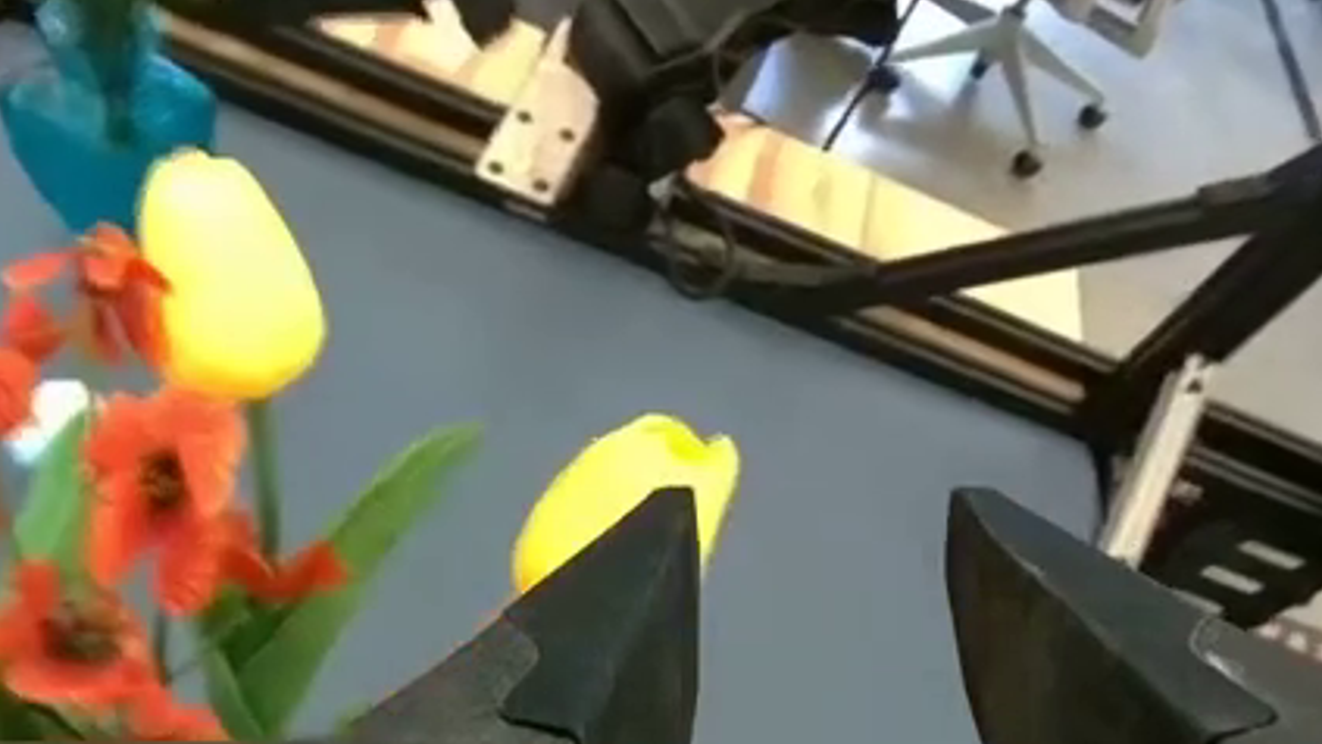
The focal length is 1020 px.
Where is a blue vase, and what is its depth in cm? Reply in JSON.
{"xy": [107, 107], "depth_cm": 45.7}
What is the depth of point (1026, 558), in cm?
8.6
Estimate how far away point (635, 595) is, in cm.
7.9
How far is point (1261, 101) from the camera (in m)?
3.23
